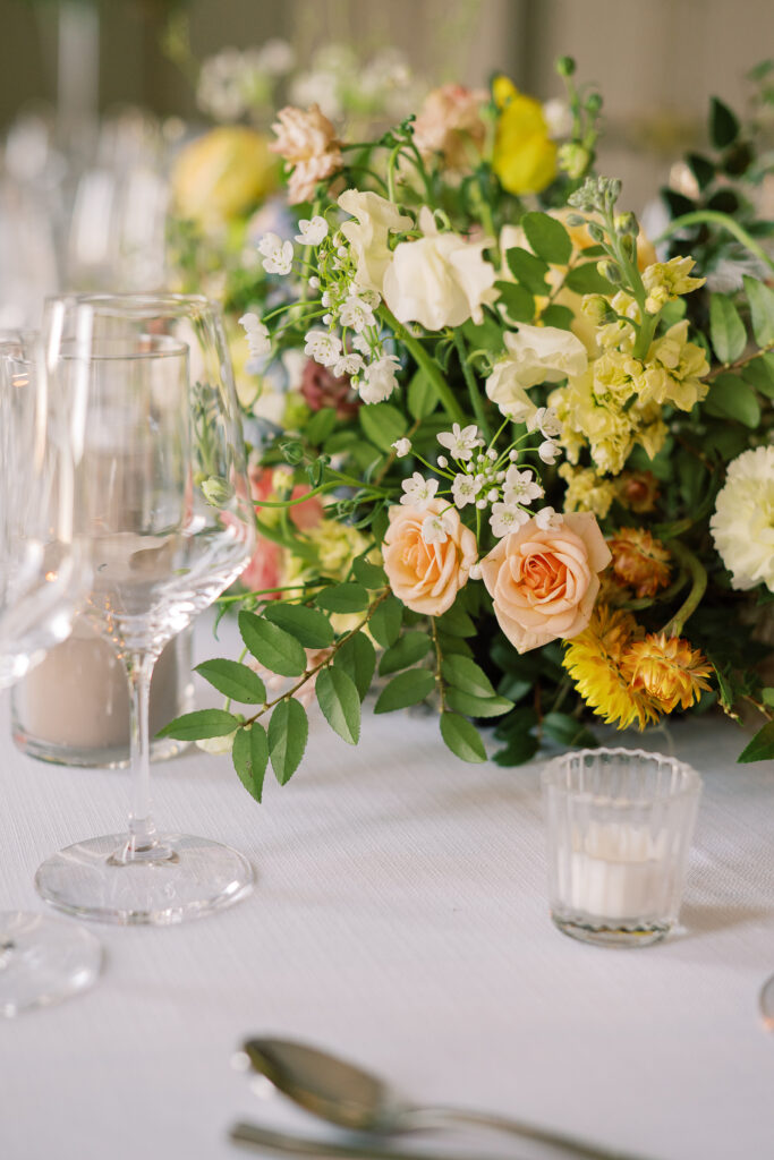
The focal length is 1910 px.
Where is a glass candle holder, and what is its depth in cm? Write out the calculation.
Position in the image: (618, 843)
Edge pixels: (613, 946), (622, 748)
Span in pixels = sqrt((622 - 613)^2 + (946 - 748)^2) = 198 px
True span: about 6.8 cm
Depth = focal length * true span / span in pixels = 1910 * 6.8 / 198 = 65.6 cm
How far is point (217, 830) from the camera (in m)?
0.758
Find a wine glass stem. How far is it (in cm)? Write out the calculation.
Position in the image: (141, 756)
Edge pixels: (141, 654), (141, 853)
Span in pixels = 853 - 654 = 199 px
True span: about 7.4 cm
Depth = focal length * true span / span in pixels = 1910 * 7.4 / 199 = 71.0 cm
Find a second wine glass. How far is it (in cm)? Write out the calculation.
Position in the image: (152, 564)
Edge pixels: (147, 921), (152, 299)
Span in pixels = sqrt((152 - 147)^2 + (921 - 299)^2) = 622 px
True span: about 21.9 cm
Depth = focal length * true span / span in pixels = 1910 * 21.9 / 622 = 67.2 cm
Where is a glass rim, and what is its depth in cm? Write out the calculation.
Position in the image: (622, 803)
Edge pixels: (541, 773), (703, 782)
Span in pixels = sqrt((703 - 541)^2 + (782 - 773)^2) = 162 px
True span: about 5.6 cm
Depth = focal length * true span / span in pixels = 1910 * 5.6 / 162 = 66.0 cm
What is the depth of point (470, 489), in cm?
74.1
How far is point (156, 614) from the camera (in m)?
0.682
